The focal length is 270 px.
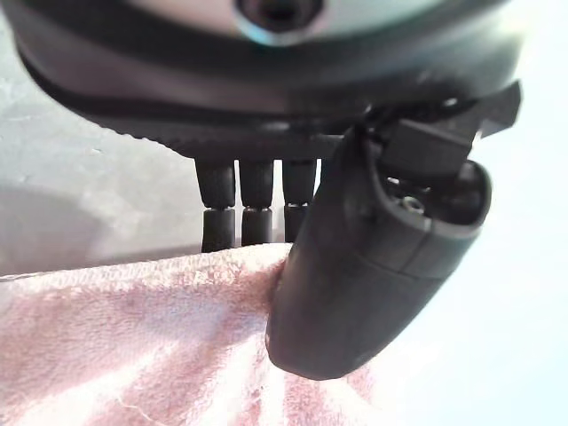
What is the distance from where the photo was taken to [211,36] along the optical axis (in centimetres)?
4.4

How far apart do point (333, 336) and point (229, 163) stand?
0.084 m

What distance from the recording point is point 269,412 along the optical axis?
12.0cm

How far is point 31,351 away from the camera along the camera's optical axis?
0.101 meters

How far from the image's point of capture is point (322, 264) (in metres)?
0.067

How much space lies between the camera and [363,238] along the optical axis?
58 mm

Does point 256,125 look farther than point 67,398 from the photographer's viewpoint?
No

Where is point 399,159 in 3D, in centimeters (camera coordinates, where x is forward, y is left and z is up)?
(5.4, -2.3, 1.3)

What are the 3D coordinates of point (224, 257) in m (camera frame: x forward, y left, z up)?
(0.106, 0.024, -0.014)

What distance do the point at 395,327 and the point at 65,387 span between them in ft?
0.410

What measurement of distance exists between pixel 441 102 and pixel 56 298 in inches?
5.41

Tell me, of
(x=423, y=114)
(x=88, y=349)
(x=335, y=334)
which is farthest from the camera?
(x=88, y=349)

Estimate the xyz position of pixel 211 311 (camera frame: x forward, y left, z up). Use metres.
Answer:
(0.109, 0.030, -0.036)

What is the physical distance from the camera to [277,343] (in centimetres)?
9.3

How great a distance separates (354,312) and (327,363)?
2.6 cm

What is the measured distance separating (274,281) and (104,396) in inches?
3.20

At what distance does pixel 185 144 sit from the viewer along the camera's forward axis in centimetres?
8.1

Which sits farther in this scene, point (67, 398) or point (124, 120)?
point (67, 398)

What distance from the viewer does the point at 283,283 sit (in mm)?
87

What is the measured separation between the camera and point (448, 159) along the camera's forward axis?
2.11 inches

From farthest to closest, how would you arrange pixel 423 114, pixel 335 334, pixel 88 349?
pixel 88 349 → pixel 335 334 → pixel 423 114

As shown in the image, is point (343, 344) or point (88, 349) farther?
point (88, 349)

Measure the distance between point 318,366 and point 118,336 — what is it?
0.078m
